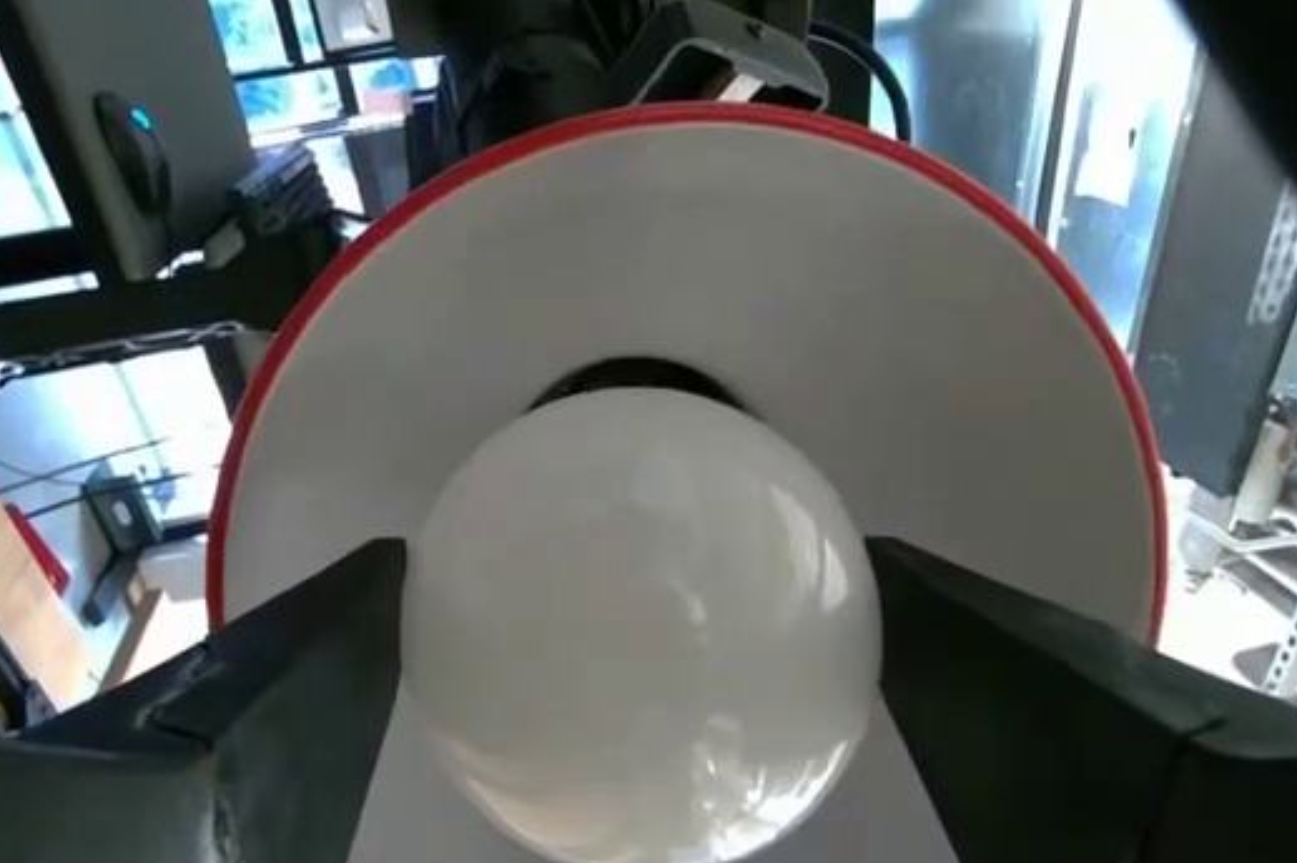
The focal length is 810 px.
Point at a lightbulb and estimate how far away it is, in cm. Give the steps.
Position in the image: (635, 623)
Endpoints: (402, 632), (881, 632)
Apparent size = 881 - 402 = 479 px
Physical size ≈ 5.6 cm
Distance = focal length · physical size / apparent size = 810 · 5.6 / 479 = 9.5 cm
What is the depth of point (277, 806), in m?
0.068
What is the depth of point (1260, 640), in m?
2.045
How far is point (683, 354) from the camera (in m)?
0.127
